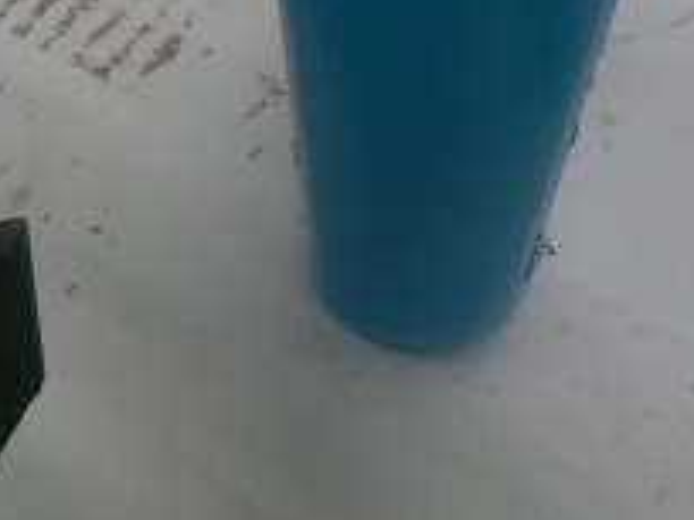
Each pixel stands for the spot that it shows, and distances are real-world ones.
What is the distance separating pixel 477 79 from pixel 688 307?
0.311 feet

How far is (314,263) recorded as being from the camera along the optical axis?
16.9 centimetres

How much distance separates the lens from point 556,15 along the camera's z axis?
0.352ft

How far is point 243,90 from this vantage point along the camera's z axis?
211mm

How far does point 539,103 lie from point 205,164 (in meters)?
0.104

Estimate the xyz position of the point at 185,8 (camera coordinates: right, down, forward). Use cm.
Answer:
(-5.2, -8.1, 22.9)

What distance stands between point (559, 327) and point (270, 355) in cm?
6.6

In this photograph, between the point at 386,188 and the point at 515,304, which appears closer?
the point at 386,188

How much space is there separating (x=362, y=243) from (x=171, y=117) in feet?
0.289

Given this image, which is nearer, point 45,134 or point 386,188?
point 386,188

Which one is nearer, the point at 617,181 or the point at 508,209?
the point at 508,209

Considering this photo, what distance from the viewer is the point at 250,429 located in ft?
0.530

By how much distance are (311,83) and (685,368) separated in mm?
106

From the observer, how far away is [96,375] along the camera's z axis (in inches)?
6.61

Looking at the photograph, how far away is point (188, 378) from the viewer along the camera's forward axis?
0.168 meters

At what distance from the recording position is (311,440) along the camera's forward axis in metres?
0.161

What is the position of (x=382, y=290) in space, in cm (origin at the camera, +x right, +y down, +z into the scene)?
(0.7, 0.6, 15.6)

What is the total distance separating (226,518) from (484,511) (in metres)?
0.052

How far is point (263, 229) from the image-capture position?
0.615ft

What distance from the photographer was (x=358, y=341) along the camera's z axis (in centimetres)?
17.2

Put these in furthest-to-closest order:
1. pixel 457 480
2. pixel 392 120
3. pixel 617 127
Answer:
pixel 617 127, pixel 457 480, pixel 392 120

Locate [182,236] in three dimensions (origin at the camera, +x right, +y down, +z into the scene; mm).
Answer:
(-42, -6, 186)

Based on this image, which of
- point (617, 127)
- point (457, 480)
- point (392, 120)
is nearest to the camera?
point (392, 120)
